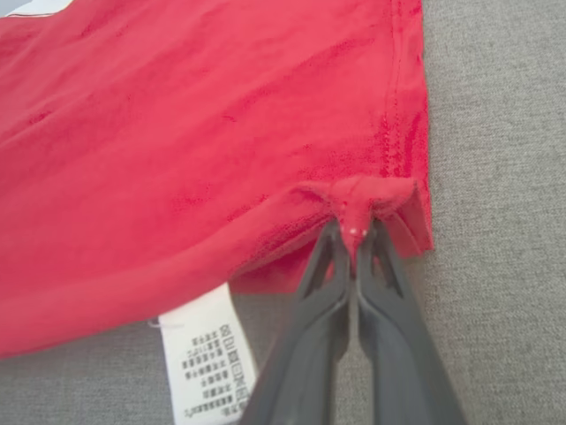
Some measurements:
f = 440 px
Which has the larger depth value, the spot at pixel 187,240 or the spot at pixel 439,287? Answer: the spot at pixel 187,240
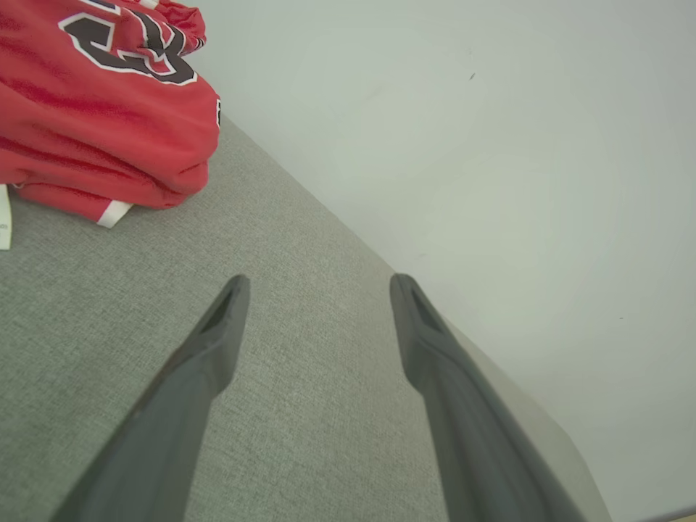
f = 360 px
Which has the larger depth value, the spot at pixel 388,245 or the spot at pixel 236,310? Answer: the spot at pixel 388,245
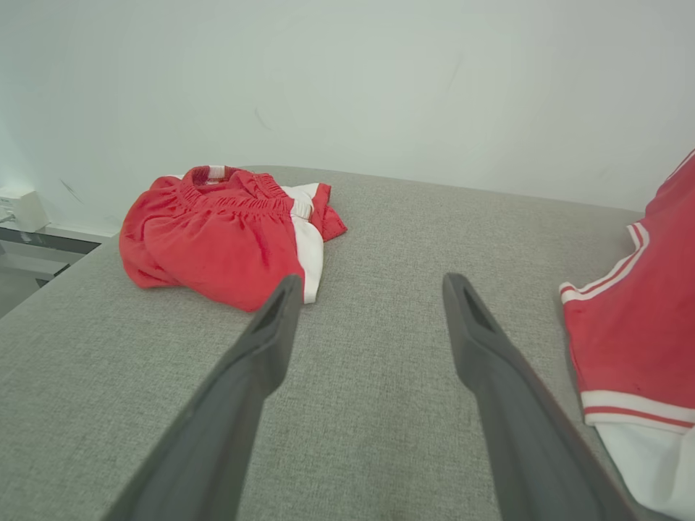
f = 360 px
Which has the larger depth value, the spot at pixel 510,26 or the spot at pixel 474,305? Answer: the spot at pixel 510,26
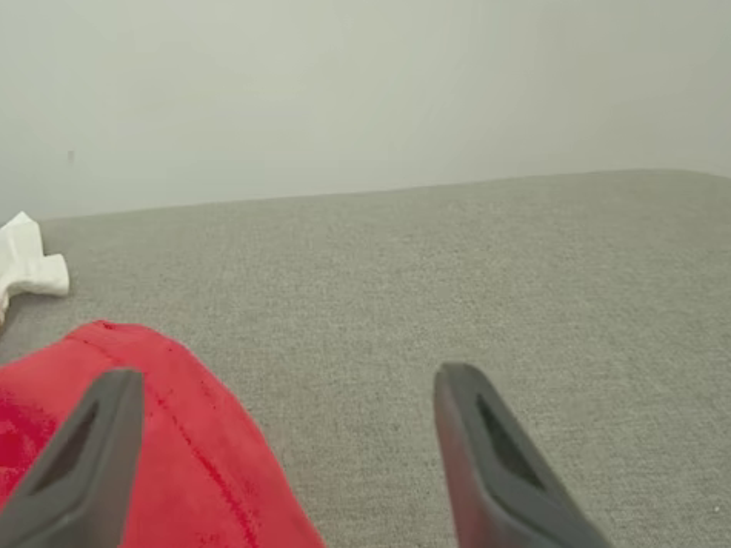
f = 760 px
Which has the larger depth value, the spot at pixel 727,240 or the spot at pixel 645,384? Answer: the spot at pixel 727,240
